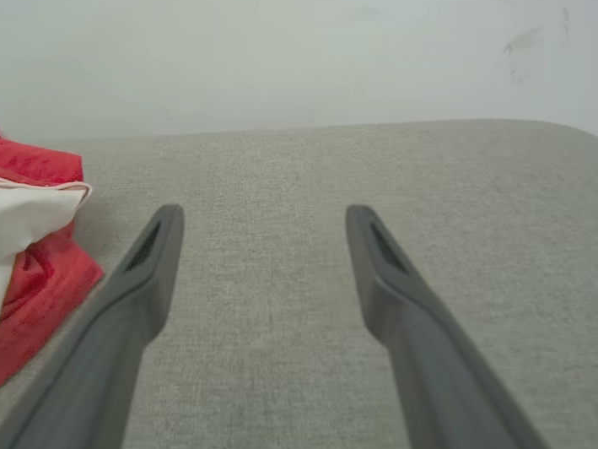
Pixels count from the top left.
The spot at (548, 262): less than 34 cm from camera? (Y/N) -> Y
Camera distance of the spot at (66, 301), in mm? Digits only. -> 189
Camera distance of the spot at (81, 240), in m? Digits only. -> 0.239
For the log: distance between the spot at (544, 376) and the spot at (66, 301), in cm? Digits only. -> 21.8
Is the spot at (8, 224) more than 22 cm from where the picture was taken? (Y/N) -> N
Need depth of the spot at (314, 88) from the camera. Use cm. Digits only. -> 55.9
